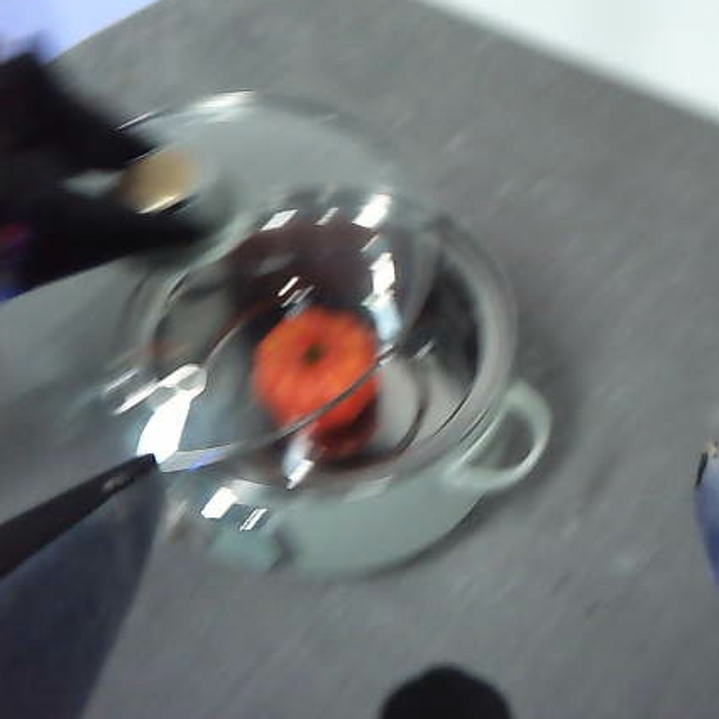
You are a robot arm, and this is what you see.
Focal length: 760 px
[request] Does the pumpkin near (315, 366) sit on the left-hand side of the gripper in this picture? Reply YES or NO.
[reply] YES.
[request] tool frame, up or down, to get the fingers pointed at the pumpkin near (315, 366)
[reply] Down.
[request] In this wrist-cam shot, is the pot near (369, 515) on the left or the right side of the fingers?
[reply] Left.
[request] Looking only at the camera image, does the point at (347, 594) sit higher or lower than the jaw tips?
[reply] Lower.
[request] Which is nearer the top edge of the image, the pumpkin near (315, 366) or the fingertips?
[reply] The pumpkin near (315, 366).
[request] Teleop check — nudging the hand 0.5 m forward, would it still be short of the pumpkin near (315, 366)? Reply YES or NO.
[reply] NO.
